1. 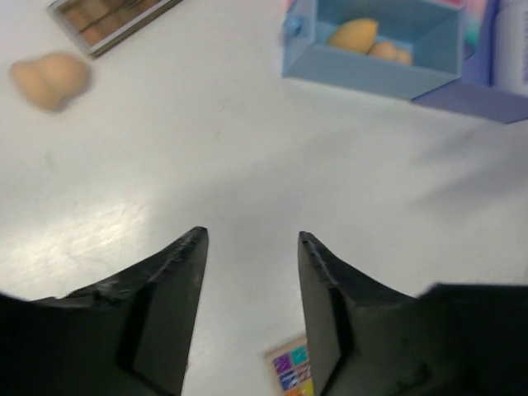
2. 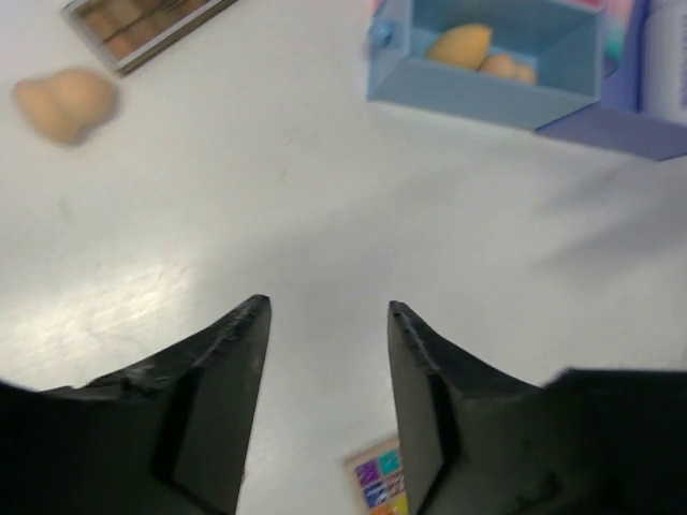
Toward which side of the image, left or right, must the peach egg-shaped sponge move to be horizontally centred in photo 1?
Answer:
left
